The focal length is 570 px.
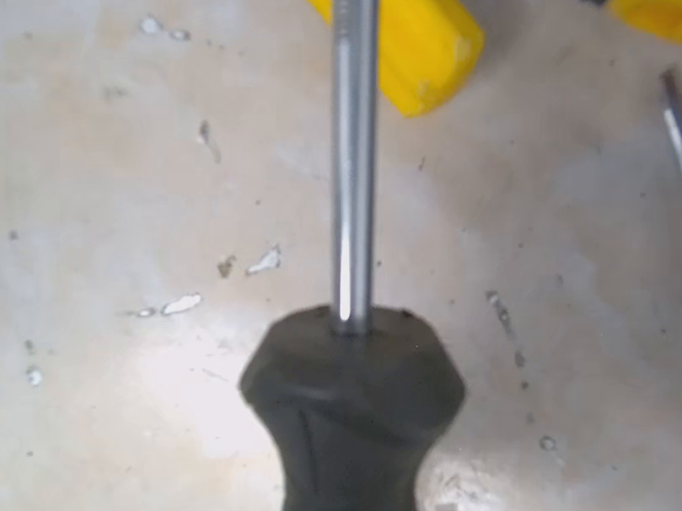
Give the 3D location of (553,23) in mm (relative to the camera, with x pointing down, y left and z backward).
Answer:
(-37, -37, -104)

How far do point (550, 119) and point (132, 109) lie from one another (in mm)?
81

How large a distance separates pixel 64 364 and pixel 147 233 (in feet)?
0.123

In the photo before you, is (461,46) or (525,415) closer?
(461,46)

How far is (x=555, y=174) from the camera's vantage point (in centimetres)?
10.8

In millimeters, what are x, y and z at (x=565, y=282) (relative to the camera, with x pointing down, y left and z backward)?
(6, -44, -111)

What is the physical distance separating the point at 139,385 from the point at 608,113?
0.364 ft

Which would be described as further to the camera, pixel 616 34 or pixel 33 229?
pixel 33 229

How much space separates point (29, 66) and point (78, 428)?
0.249 ft

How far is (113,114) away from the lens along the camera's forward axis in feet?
0.393

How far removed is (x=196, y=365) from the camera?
12.6cm

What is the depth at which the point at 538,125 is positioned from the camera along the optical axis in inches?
4.22

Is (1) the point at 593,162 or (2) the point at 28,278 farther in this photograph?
(2) the point at 28,278

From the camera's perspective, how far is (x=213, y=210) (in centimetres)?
12.0

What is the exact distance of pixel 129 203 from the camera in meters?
0.122

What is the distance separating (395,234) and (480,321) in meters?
0.024

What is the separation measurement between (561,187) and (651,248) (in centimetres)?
2.0

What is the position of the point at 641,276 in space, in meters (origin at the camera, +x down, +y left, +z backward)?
(0.004, -0.058, -0.108)

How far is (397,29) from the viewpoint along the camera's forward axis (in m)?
0.092

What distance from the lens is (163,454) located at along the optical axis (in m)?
0.132

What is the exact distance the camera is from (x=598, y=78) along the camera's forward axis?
0.104 m
